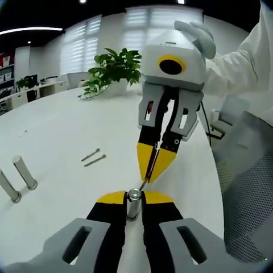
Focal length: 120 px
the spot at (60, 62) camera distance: 280.3 centimetres
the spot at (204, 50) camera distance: 8.4 centimetres
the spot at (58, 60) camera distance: 281.6 centimetres
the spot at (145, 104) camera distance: 15.1 centimetres
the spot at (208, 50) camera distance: 8.2 centimetres
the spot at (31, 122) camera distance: 35.7 centimetres
